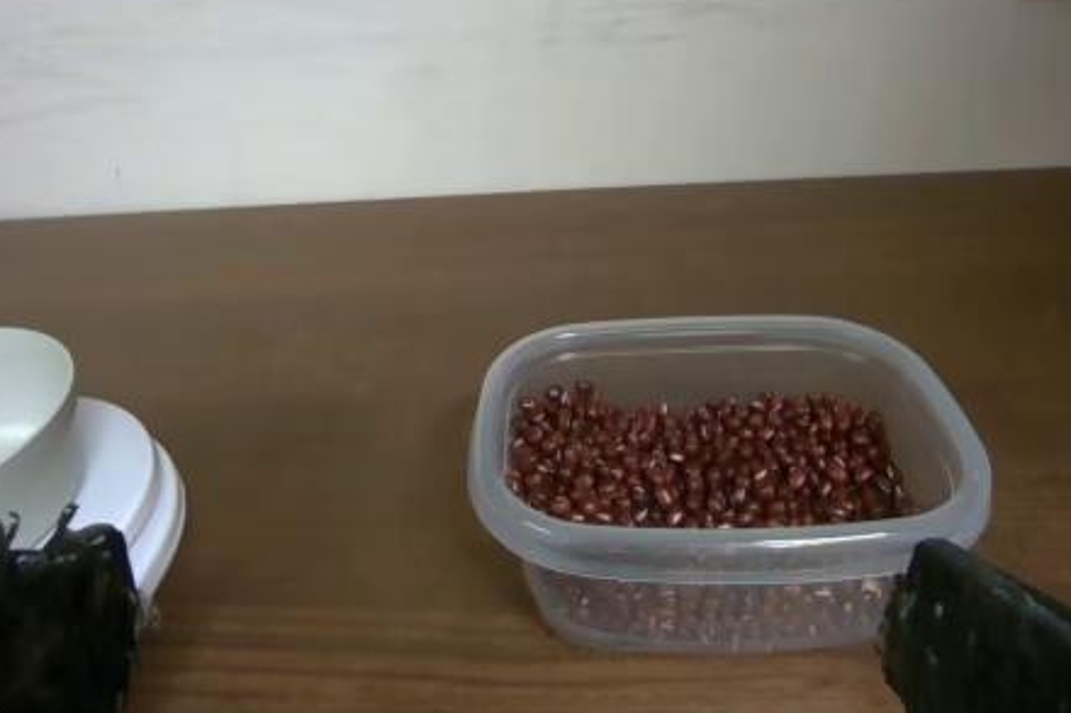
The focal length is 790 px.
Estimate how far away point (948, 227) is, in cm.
53.3
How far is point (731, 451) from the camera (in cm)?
29.2
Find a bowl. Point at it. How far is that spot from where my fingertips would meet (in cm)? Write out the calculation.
Where the fingertips would meet: at (522, 573), depth: about 9.5 cm
Bowl: at (658, 590), depth: about 23.9 cm
Forward = object depth - fingertip depth = 23.9 - 9.5 = 14.4 cm
Right of the fingertips: about 4.1 cm
Down from the fingertips: about 5.8 cm
Total distance = sqrt(forward^2 + right^2 + down^2) = sqrt(14.4^2 + 4.1^2 + 5.8^2) = 16.1 cm
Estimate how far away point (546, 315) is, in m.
0.470
